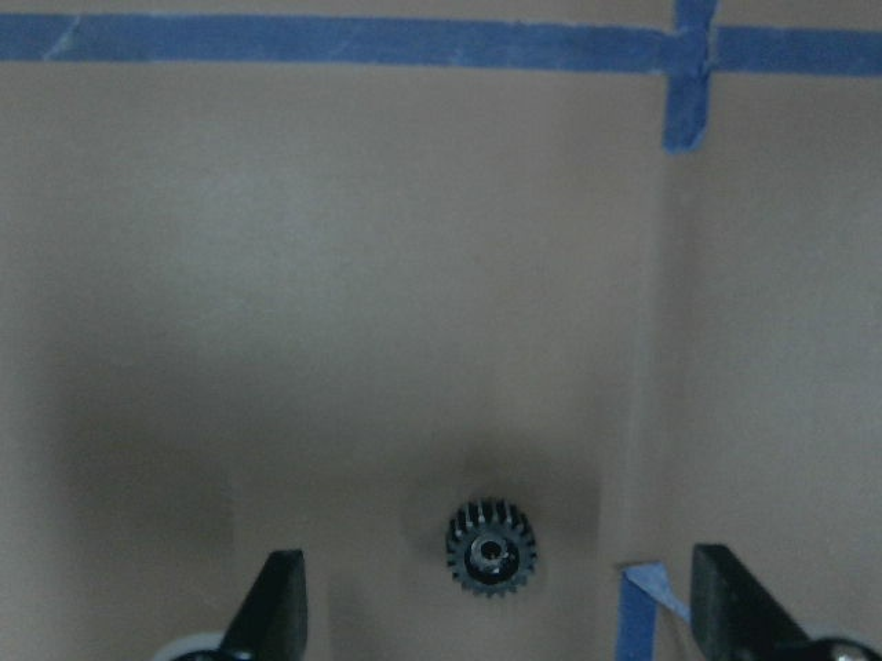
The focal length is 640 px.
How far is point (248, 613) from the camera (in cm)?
11.8
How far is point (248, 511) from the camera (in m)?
0.160
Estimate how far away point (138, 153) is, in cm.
14.5
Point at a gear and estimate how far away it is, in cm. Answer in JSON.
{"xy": [491, 543], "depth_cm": 15.4}
